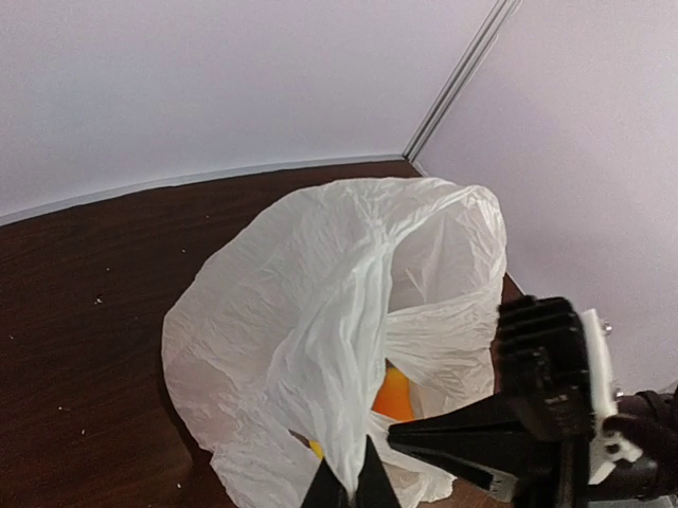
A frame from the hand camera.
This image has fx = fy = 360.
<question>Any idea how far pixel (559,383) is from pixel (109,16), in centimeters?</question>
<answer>50.7 cm</answer>
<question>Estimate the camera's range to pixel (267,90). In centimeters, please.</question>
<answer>52.0 cm</answer>
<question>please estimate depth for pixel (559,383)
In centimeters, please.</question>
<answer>8.0 cm</answer>
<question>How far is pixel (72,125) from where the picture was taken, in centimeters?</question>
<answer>35.4 cm</answer>
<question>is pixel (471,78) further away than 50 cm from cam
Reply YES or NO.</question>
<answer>YES</answer>
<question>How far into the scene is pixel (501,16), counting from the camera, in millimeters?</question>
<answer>616 mm</answer>
